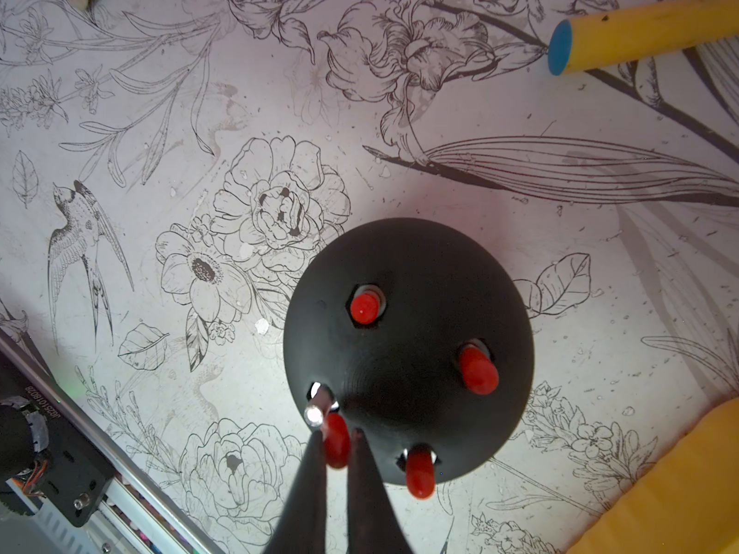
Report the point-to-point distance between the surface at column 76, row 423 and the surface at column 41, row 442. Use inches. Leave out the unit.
1.2
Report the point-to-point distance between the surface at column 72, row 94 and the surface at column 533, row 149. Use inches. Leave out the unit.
14.6
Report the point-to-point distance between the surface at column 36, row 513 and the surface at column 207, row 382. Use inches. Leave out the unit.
9.0
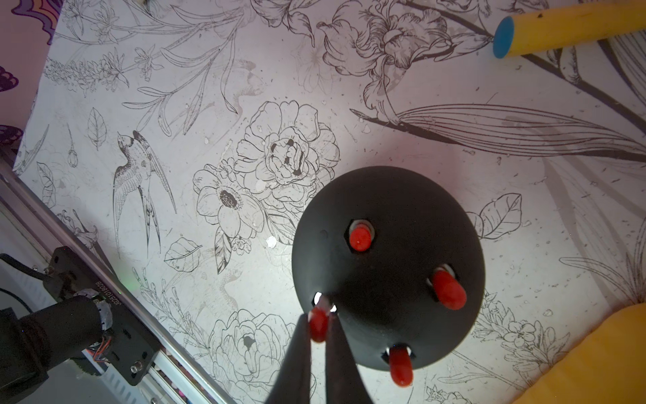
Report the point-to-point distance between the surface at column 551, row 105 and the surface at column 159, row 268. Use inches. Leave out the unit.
16.6
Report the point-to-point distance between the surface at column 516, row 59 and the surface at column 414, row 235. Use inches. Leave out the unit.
7.0
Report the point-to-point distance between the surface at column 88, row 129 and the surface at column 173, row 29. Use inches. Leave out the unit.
6.8
